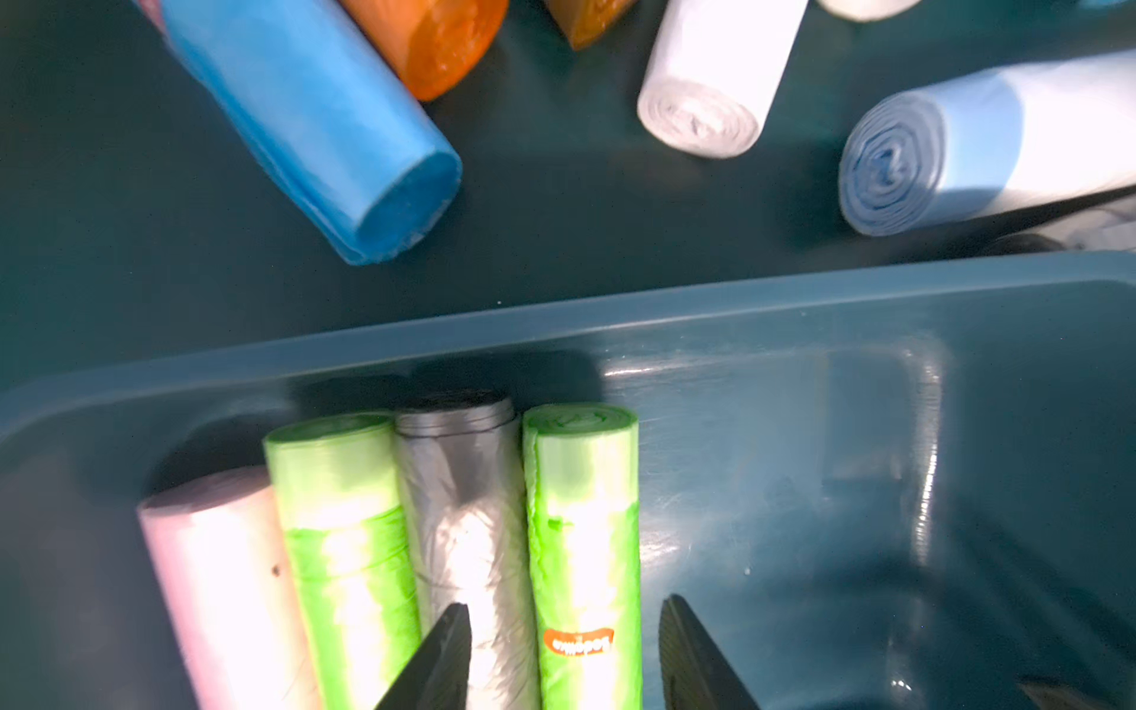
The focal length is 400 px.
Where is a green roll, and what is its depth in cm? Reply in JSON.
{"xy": [581, 439], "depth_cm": 12.6}
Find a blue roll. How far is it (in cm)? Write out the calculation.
Location: (333, 124)
Edge pixels: (252, 152), (376, 52)
Apparent span = √((376 − 252)² + (152 − 52)²) = 159 px
True span ≈ 4.5 cm
Distance from the camera = focal length × true span ÷ apparent span = 400 × 4.5 ÷ 159 = 11.3 cm
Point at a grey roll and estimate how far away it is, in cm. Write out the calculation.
Location: (459, 432)
Edge pixels: (412, 557), (527, 548)
Apparent span = √((527 − 412)² + (557 − 548)²) = 115 px
True span ≈ 3.8 cm
Distance from the camera = focal length × true span ÷ apparent span = 400 × 3.8 ÷ 115 = 13.2 cm
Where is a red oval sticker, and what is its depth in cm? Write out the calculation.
Location: (593, 642)
Edge pixels: (545, 643), (613, 642)
Apparent span = √((613 − 545)² + (643 − 642)²) = 68 px
True span ≈ 2.4 cm
Distance from the camera = focal length × true span ÷ apparent span = 400 × 2.4 ÷ 68 = 14.1 cm
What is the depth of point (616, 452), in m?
0.130
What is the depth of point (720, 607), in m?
0.195
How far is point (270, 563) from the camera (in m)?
0.132
